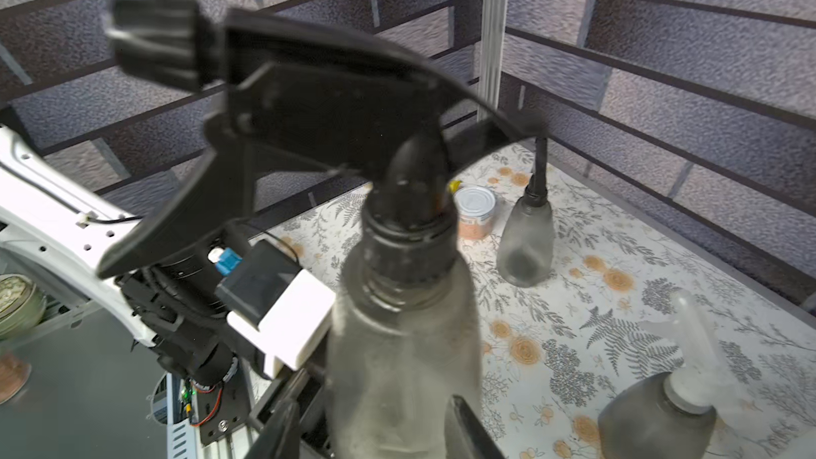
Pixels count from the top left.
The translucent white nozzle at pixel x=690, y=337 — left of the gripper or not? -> no
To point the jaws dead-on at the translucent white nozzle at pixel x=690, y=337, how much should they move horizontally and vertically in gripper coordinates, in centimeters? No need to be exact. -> right by 26cm, then down by 11cm
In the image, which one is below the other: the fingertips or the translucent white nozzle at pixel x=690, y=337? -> the fingertips
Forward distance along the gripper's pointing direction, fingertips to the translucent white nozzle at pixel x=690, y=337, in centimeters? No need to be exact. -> 15cm
